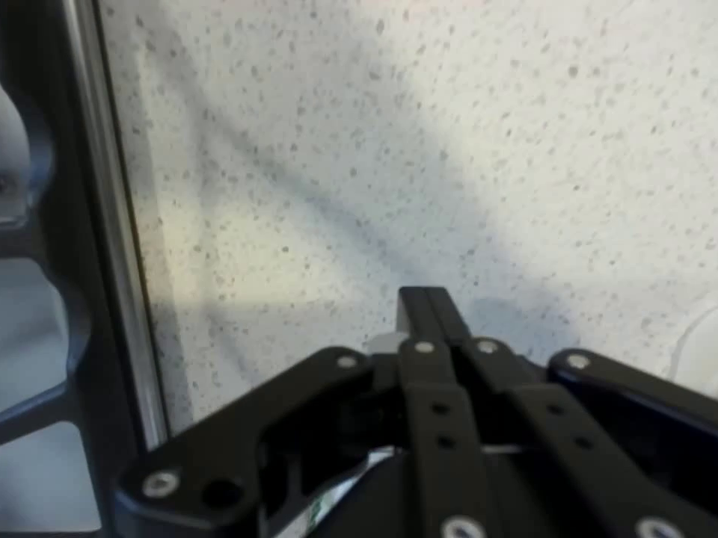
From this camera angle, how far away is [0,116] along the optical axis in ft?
0.726

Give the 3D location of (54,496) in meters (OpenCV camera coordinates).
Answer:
(-0.164, 0.123, 0.284)

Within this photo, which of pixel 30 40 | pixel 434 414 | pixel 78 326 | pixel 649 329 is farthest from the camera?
pixel 649 329

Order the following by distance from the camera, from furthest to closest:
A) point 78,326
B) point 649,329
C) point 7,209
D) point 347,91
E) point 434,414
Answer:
point 649,329, point 7,209, point 347,91, point 78,326, point 434,414

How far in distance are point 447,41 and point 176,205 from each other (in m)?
0.122

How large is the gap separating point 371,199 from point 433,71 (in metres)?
0.054

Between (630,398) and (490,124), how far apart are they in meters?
0.135

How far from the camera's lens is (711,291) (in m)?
0.251

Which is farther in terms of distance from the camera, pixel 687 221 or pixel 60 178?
pixel 687 221

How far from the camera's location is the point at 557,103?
8.59 inches

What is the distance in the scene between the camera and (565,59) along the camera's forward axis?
0.213 meters

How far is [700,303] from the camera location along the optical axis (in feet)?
0.828

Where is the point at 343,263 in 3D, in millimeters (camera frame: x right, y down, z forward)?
(-7, -2, 231)

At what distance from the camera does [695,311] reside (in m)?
0.254

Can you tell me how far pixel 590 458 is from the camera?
8.8 centimetres

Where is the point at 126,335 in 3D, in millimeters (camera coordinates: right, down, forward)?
(-89, 25, 203)

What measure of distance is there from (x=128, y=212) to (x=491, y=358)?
149 mm

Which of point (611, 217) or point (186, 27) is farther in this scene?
point (611, 217)

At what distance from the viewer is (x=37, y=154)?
17.0 centimetres

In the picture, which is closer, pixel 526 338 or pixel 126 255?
pixel 126 255

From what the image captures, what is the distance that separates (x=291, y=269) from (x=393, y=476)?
14.9 cm

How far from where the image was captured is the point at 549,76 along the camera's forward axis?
0.215 m

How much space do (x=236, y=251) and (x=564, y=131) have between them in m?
0.139
